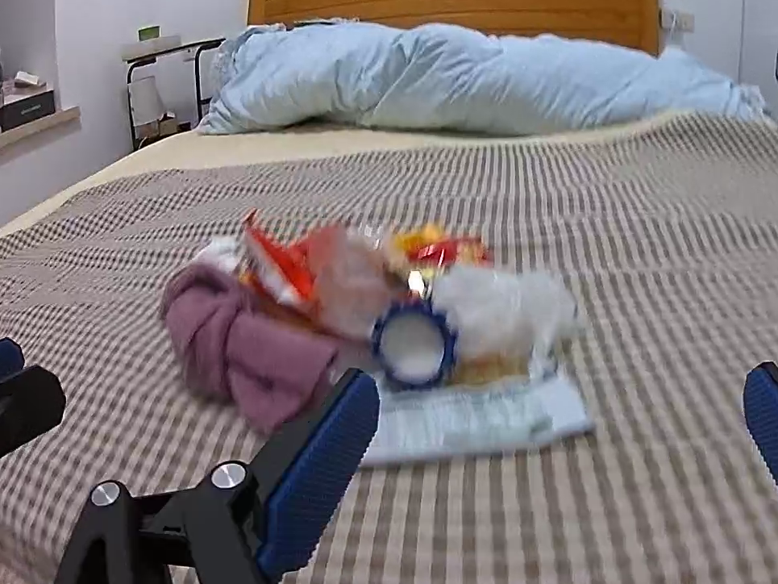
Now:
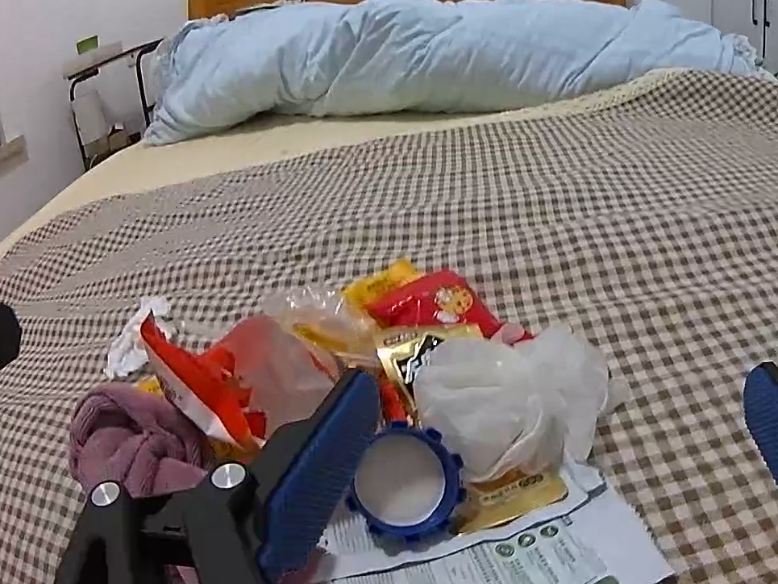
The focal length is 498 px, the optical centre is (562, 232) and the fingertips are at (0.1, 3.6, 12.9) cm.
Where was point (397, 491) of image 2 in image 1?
[410, 354]
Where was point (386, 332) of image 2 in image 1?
[416, 265]
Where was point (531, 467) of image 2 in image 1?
[508, 355]
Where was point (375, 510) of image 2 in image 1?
[392, 363]
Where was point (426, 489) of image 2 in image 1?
[430, 356]
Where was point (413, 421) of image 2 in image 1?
[427, 306]
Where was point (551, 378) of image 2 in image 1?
[530, 295]
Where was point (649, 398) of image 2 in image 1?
[606, 331]
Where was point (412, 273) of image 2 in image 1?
[440, 237]
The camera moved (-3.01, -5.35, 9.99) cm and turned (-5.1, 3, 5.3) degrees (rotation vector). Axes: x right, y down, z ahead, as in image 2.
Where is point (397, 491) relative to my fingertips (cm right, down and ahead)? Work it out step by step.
In image 1: (410, 354)
Lens distortion: too large to triangulate
Depth ≈ 18.1 cm
Right of the camera ≈ -6.9 cm
Down from the camera ≈ 10.9 cm
Offset = (right, down, depth) − fingertips = (-6.9, 10.9, 18.1) − (0.1, 3.6, 12.9) = (-7.0, 7.3, 5.2) cm
Between the fingers? no
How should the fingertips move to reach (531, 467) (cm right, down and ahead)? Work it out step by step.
In image 1: (508, 355)
Lens distortion: too large to triangulate
Depth ≈ 20.7 cm
Right of the camera ≈ -1.4 cm
Down from the camera ≈ 10.6 cm
Offset = (right, down, depth) − fingertips = (-1.4, 10.6, 20.7) − (0.1, 3.6, 12.9) = (-1.5, 7.0, 7.8) cm
Between the fingers? no
